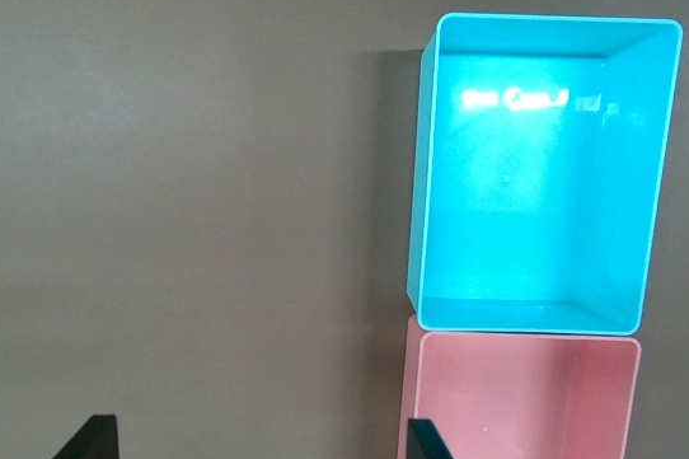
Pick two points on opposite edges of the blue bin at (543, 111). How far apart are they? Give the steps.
Actual span ≈ 32.6 cm
Edges: (534, 331), (553, 16)
Span in pixels = √((553 - 534)² + (331 - 16)²) = 316 px
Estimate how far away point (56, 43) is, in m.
0.574
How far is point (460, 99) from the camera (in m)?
0.586
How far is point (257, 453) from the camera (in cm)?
65.4
